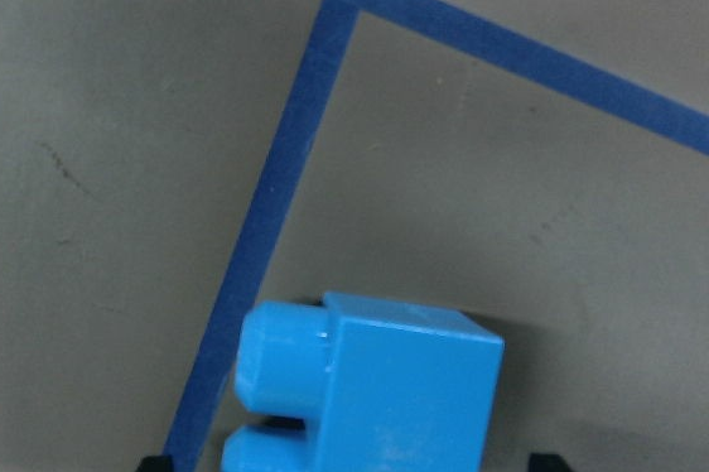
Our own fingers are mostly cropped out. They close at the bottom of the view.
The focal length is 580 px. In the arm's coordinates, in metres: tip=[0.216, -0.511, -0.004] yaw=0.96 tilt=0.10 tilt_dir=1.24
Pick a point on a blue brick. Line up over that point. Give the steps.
Blue brick: at (387, 381)
Spot straight below the gripper: (354, 464)
Offset right in the picture ≈ 0.003 m
Offset up in the picture ≈ 0.033 m
Picture right, in the arm's axes = (cos(yaw), sin(yaw)) = (cos(0.96), sin(0.96)) = (0.574, 0.819)
Picture up, in the arm's axes = (-sin(yaw), cos(yaw)) = (-0.819, 0.574)
Move = offset right × picture right + offset up × picture up = 0.003 × (0.574, 0.819) + 0.033 × (-0.819, 0.574) = (-0.025, 0.021) m
Goal = tip + move = (0.216, -0.511) + (-0.025, 0.021) = (0.191, -0.490) m
Distance to move = √((-0.025)² + 0.021²) = 0.033 m
Lined up to begin with (within 0.02 m)? 0.033 ≥ 0.02, so no
